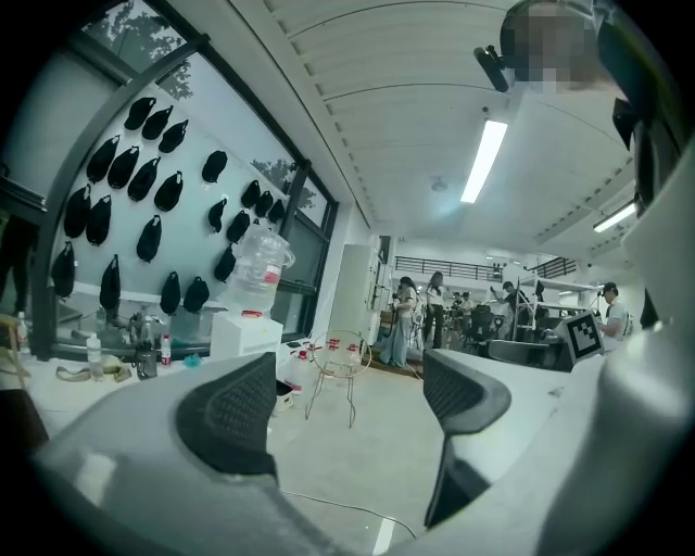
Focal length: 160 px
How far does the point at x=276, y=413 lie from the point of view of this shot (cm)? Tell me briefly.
The range from the camera to the point at x=276, y=413 is 101.1 cm.

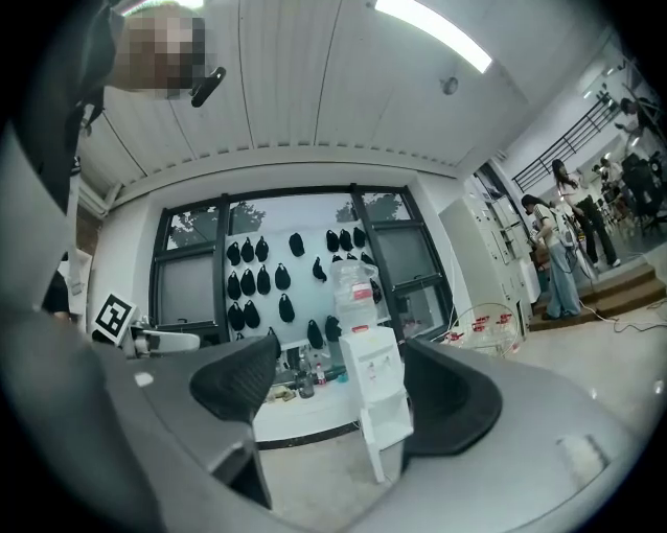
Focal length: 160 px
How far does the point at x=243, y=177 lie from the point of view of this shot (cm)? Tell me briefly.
The range from the camera to the point at x=243, y=177 is 142.4 cm.

